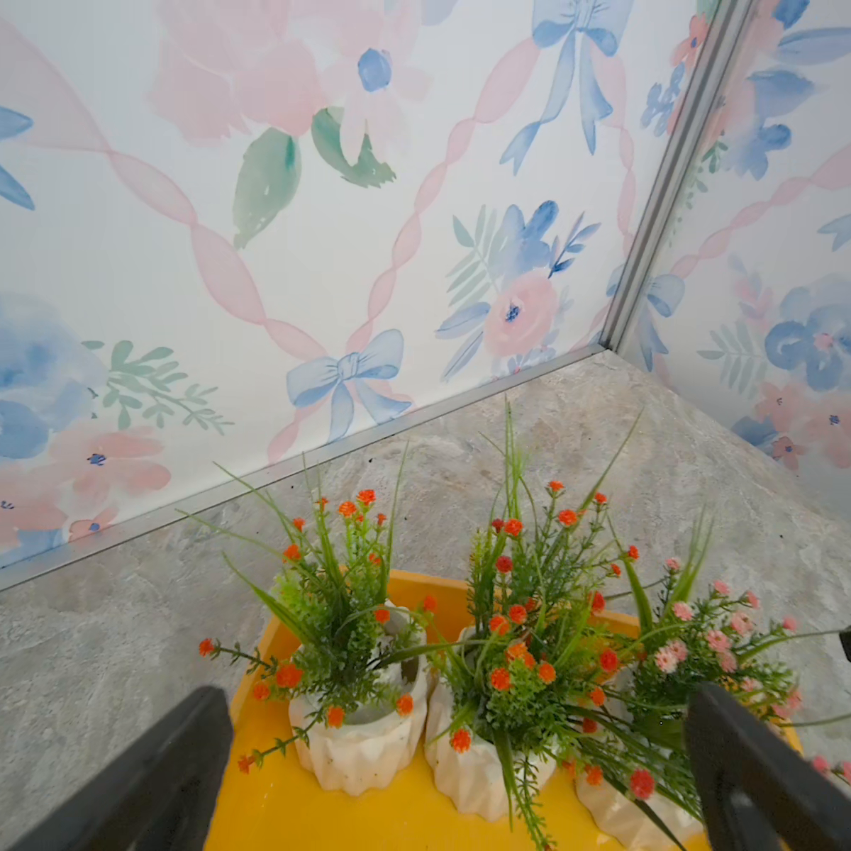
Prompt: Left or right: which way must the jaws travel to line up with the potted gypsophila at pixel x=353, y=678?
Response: Left

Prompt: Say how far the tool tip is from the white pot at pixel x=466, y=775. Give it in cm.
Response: 22.9 cm

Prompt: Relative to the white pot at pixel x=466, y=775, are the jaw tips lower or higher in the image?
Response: Higher

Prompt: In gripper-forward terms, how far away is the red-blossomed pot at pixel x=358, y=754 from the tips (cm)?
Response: 10.2 cm

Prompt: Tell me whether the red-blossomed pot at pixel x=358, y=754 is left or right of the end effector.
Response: Left

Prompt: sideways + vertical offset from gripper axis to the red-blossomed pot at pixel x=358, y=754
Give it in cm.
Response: Left 5.8 cm, down 18.6 cm

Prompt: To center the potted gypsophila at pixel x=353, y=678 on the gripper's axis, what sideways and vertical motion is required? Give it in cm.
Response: Left 5.5 cm, down 12.7 cm

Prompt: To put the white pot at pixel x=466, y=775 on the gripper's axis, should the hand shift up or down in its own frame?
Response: Down

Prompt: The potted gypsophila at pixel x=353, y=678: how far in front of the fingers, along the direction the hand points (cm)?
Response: 10.3 cm

